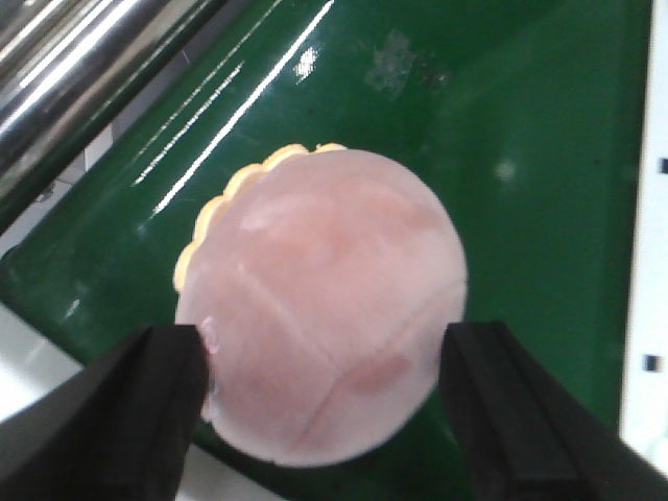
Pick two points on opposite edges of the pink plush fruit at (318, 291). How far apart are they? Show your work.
Real span ≈ 7.9 cm
Edge pixels: (254, 457), (373, 154)
Apparent span = √((373 − 254)² + (457 − 154)²) = 326 px
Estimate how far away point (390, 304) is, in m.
0.112
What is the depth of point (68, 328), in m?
0.196
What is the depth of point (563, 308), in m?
0.233
